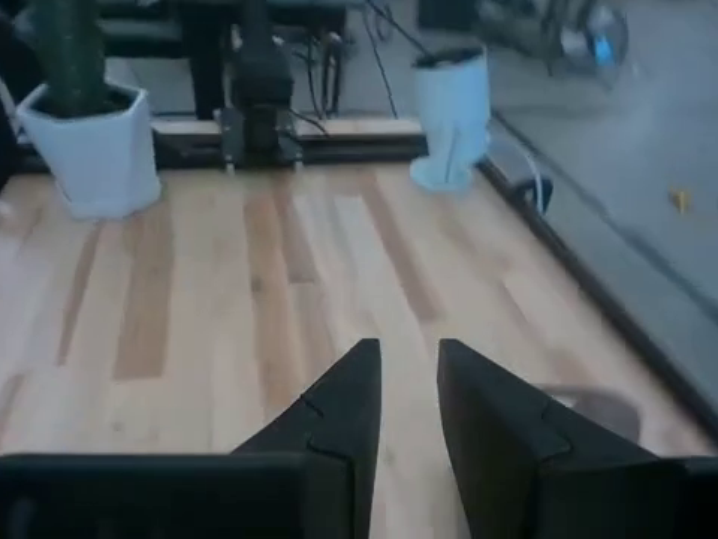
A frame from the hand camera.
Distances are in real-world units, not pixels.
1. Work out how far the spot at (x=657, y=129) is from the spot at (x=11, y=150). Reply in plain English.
The straight-line distance between the spot at (x=657, y=129) and the spot at (x=11, y=150) is 387.8 cm.
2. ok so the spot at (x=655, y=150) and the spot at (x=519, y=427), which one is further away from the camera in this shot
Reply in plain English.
Checking the spot at (x=655, y=150) against the spot at (x=519, y=427), the farther from the camera turns out to be the spot at (x=655, y=150).
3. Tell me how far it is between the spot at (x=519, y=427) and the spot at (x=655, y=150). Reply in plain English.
Going straight from the spot at (x=519, y=427) to the spot at (x=655, y=150) covers 373.9 cm.
